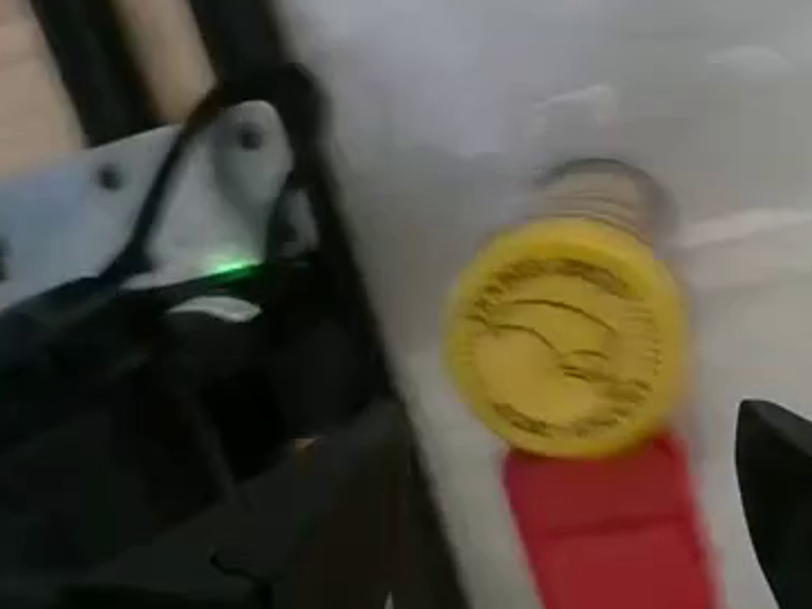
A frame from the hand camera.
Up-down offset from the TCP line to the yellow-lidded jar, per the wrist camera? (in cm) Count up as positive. +0.1
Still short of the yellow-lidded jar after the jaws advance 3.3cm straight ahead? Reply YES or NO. YES.
